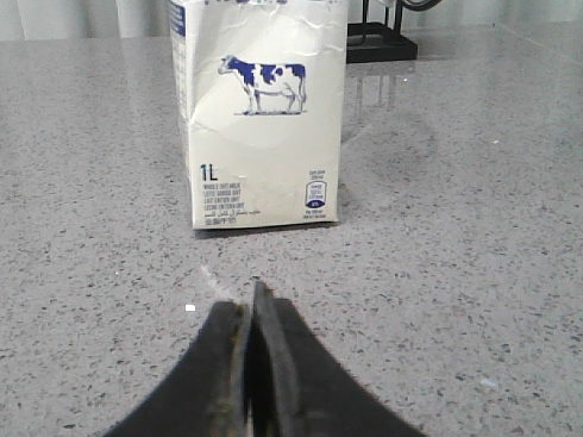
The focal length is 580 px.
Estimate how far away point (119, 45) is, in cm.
68.3
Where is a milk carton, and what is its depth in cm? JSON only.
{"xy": [259, 10], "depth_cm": 24.4}
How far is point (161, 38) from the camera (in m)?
0.71
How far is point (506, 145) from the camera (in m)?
0.38
